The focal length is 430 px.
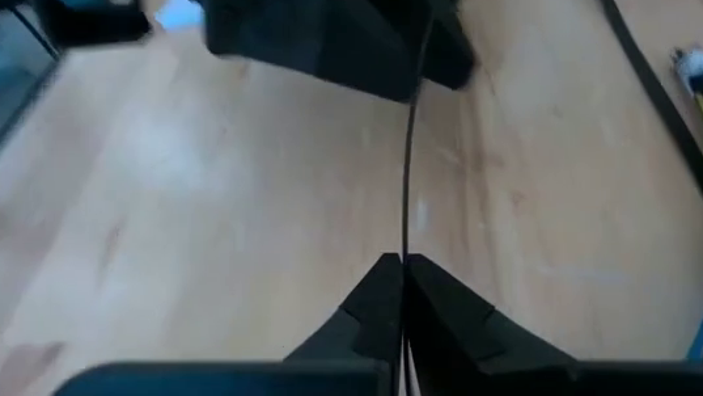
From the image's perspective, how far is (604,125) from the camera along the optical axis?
5.86 inches

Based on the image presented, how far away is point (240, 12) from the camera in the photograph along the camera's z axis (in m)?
0.14

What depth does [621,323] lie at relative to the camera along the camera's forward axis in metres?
0.11

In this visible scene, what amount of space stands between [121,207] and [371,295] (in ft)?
0.60

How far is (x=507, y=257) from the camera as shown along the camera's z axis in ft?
0.44

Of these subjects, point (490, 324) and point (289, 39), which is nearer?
point (490, 324)

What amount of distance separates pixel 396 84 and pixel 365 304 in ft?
0.26

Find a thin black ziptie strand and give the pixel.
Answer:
[409,140]

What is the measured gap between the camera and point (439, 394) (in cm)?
7.6

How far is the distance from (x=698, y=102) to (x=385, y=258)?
0.12 metres

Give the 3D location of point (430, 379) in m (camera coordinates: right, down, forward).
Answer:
(0.015, 0.035, 0.081)

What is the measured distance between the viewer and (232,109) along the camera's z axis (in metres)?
0.23

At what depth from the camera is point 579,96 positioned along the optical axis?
6.29 inches

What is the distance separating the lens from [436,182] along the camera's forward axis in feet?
0.53

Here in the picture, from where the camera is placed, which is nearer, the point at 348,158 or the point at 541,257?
the point at 541,257

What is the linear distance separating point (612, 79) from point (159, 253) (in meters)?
0.20

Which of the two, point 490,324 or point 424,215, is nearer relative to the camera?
point 490,324

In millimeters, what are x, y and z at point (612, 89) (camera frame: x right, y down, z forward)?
(98, -41, 156)
